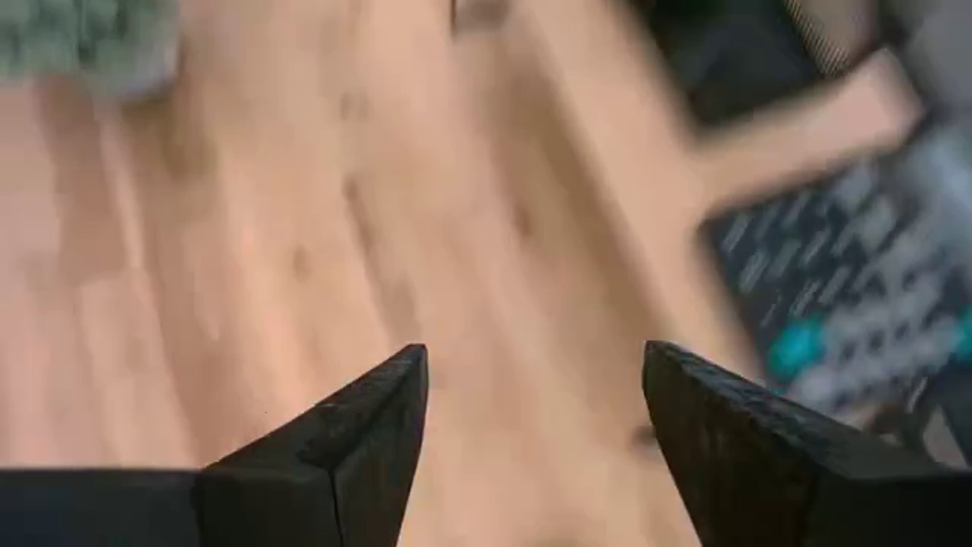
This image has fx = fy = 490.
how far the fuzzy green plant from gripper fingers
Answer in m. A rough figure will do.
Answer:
About 0.40 metres.
